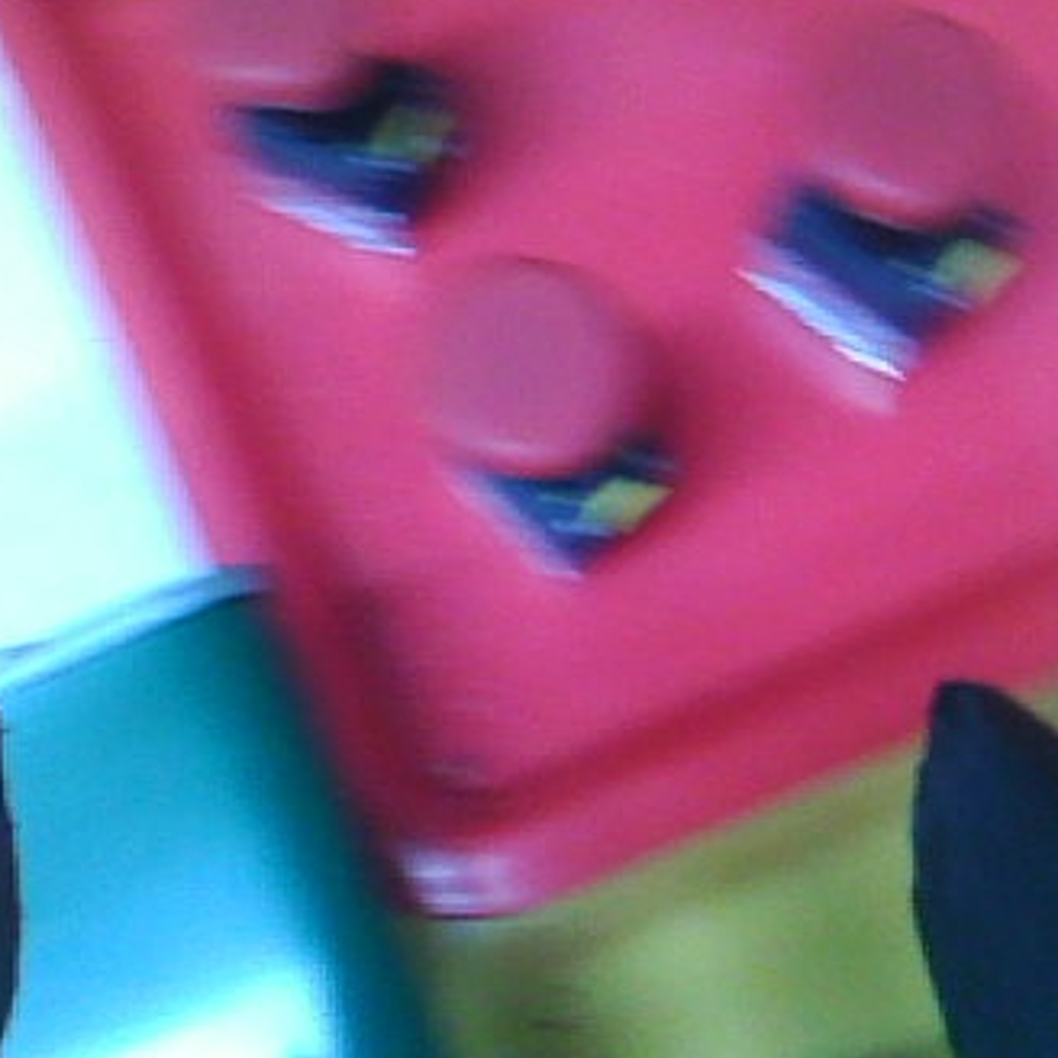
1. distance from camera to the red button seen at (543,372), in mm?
Around 261 mm.
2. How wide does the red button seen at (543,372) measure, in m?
Around 0.036 m.
